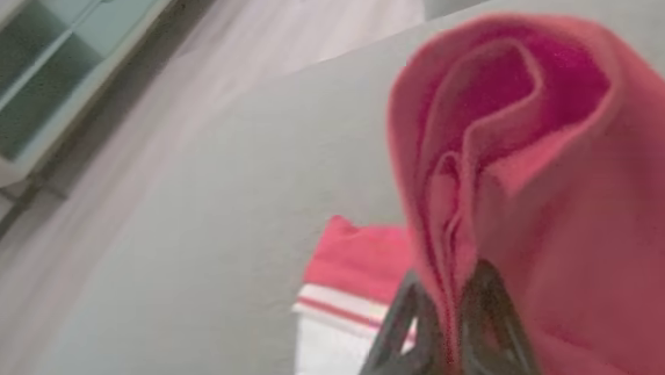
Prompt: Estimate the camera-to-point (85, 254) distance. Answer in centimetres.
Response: 182.3

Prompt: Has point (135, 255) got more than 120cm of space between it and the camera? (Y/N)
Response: N

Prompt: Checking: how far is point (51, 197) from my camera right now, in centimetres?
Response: 241.7

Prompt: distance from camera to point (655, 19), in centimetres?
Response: 28.9

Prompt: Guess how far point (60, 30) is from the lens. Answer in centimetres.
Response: 237.1

